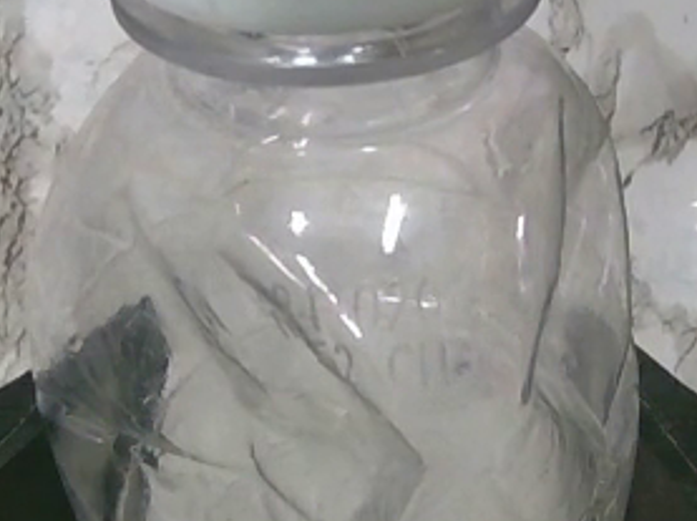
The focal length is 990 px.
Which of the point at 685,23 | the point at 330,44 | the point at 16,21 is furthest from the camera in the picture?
the point at 16,21

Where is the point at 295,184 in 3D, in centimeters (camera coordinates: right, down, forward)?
(-0.4, -0.6, 7.3)

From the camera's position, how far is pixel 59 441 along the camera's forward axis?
104mm

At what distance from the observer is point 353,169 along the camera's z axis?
0.238 feet

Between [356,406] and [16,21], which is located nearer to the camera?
[356,406]

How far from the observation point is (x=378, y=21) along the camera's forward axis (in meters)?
0.065

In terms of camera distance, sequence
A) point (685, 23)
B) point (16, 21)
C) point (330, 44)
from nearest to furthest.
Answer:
point (330, 44)
point (685, 23)
point (16, 21)

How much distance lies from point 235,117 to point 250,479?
0.029 meters

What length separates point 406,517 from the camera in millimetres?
79

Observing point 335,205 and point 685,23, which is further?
point 685,23

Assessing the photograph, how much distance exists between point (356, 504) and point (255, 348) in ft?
0.048

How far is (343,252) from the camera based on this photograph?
0.074 meters

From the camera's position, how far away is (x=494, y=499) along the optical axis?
81 mm

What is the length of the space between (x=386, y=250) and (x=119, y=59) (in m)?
0.304

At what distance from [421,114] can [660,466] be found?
42mm

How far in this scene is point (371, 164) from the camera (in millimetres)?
73

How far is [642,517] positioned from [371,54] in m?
0.060

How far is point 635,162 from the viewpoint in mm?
322

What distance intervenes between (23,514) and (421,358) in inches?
1.83

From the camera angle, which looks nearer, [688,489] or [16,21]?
[688,489]

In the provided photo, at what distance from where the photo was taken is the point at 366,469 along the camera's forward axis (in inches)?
3.05

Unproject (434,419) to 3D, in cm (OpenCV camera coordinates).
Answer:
(0.7, 1.2, 7.7)

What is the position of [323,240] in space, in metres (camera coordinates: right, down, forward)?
(-0.002, -0.002, 0.074)
